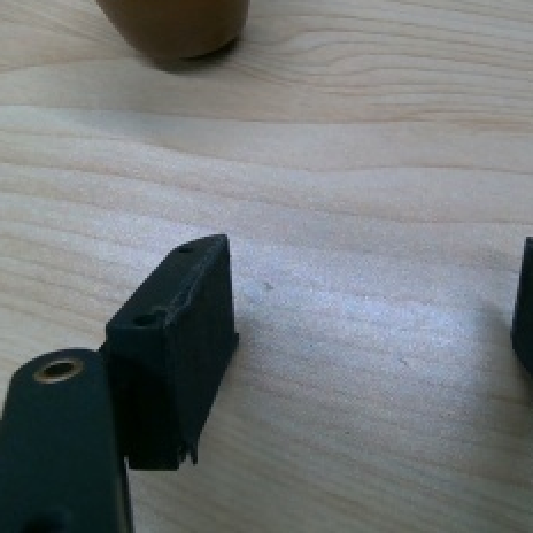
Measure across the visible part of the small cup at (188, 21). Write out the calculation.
Actual span ≈ 3.5 cm
Opposite edges: (111, 21), (244, 21)
Span in the image = 244 - 111 = 133 px
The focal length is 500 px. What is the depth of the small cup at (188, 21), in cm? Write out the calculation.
Distance = focal length × actual span / span in the image = 500 × 3.5 / 133 = 13.2 cm
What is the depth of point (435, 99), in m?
0.140
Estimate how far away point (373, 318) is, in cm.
10.8
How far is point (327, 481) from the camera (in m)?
0.092
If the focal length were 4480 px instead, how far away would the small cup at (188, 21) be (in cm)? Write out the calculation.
Distance = focal length × actual span / span in the image = 4480 × 3.5 / 133 = 117.9 cm
